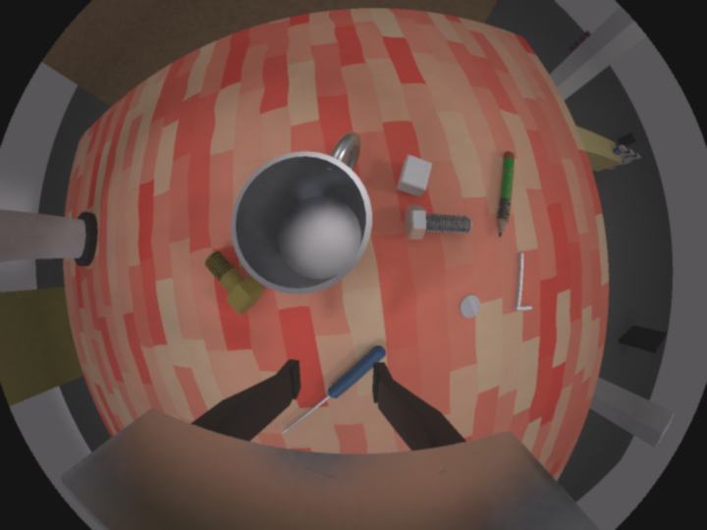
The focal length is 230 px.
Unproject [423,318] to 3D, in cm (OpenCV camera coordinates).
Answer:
(6.3, 4.8, 19.9)

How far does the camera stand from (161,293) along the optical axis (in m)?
0.199

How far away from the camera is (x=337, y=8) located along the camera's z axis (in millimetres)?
266

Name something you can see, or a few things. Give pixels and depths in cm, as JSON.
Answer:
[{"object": "mug", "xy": [303, 219], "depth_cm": 19.4}, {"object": "bolt", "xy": [433, 223], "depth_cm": 17.9}, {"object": "screwdriver", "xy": [349, 378], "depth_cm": 18.6}, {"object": "coin", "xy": [469, 306], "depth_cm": 19.7}, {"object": "marker", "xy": [506, 191], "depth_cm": 18.7}, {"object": "hex key", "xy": [519, 286], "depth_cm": 19.4}]

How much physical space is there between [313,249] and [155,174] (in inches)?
9.26

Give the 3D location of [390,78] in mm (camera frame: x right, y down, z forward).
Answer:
(41, -209, 198)

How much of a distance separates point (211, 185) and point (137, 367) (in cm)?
27.2

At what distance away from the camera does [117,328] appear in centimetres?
19.9

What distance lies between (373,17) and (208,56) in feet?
0.831

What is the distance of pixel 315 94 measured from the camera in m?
0.198

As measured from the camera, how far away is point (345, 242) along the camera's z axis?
0.195 meters

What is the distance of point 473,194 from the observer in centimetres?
19.8

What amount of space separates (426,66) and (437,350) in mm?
322

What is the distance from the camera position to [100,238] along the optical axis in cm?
19.8

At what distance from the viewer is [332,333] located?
0.652 ft
